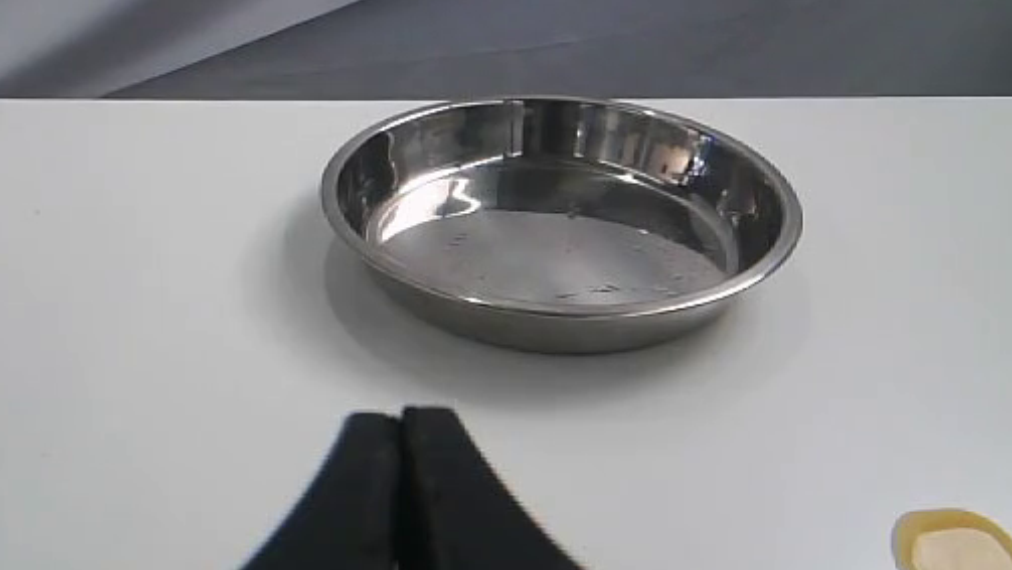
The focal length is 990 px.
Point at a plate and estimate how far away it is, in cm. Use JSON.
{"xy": [566, 216], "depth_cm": 55.6}
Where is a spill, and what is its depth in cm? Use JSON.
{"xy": [960, 556], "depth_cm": 34.4}
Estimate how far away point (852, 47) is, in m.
1.19
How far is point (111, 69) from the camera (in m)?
1.13
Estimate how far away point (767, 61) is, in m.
1.19
